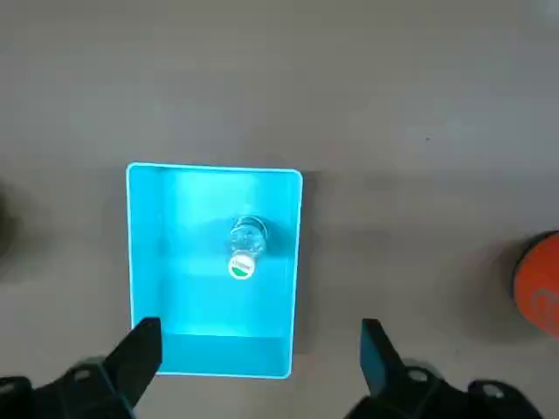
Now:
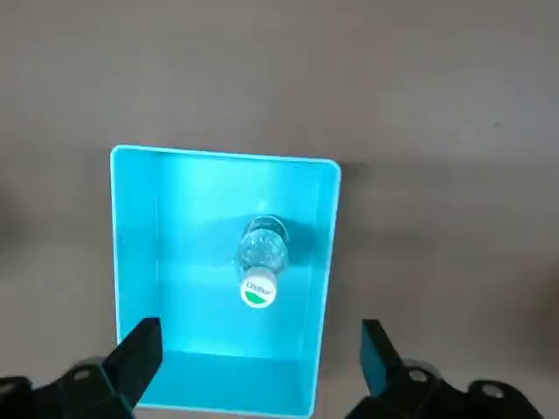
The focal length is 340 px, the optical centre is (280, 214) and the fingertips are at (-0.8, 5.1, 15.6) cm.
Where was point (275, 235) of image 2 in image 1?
[255, 229]
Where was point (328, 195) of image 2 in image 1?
[294, 197]
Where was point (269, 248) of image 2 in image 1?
[250, 239]
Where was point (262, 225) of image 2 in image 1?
[245, 222]
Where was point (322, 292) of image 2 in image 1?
[293, 279]
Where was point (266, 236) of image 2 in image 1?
[248, 229]
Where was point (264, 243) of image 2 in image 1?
[246, 235]
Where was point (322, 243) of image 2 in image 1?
[290, 236]
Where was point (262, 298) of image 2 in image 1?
[243, 271]
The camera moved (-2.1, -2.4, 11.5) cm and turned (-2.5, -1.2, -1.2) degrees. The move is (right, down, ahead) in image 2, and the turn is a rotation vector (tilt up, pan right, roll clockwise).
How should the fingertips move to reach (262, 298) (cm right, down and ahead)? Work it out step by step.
Match in image 1: (243, 271)
Lens distortion: small
Without the rotation = (243, 271) rotated by (2.5, 1.2, 1.2) degrees = (249, 255)
Disparity in y = 255 - 298 = -43 px
Pixels from centre = 255 - 214 = 41 px
Depth = (focal length · move down - pixels from centre · move ahead) / disparity = (340 · (-2.4) - 41 · 11.5) / (-43) = (-816 - 471.5) / (-43) = -1287.5 / (-43) = 29.9 cm
Right of the camera = (x - centre x) · depth / focal length = (262 - 280) · 29.9 / 340 = -1.6 cm
Down from the camera = (y - centre y) · depth / focal length = (298 - 214) · 29.9 / 340 = 7.4 cm
From the fingertips = (right, down, depth) - fingertips = (-1.6, 7.4, 29.9) - (-0.8, 5.1, 15.6) = (-0.8, 2.3, 14.3) cm
Between the fingers? no
